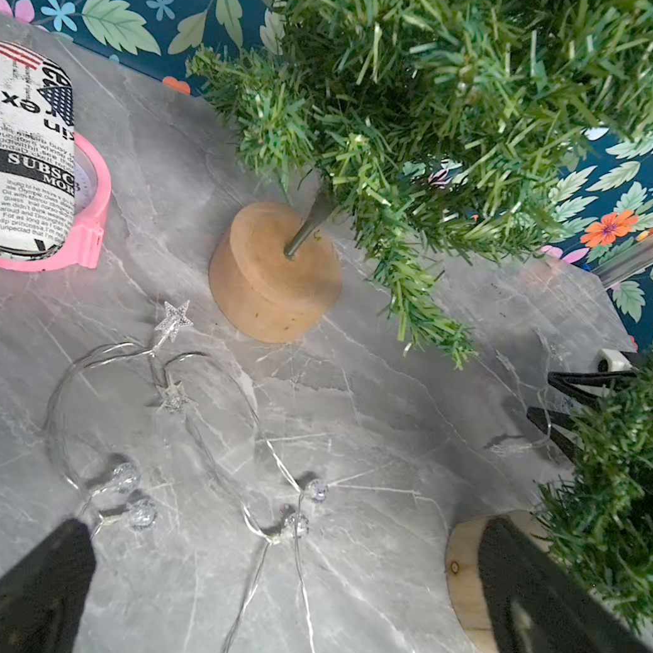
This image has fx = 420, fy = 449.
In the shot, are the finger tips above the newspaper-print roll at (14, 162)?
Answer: No
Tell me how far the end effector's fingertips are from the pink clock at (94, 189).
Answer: Approximately 28.9 cm
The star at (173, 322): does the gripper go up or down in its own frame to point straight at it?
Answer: Down
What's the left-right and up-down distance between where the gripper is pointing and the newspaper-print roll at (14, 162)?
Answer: Left by 16.1 cm, up by 4.5 cm
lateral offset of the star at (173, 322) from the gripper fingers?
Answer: Left by 9.3 cm
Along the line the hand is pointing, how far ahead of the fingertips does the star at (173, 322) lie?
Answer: Approximately 22.3 cm
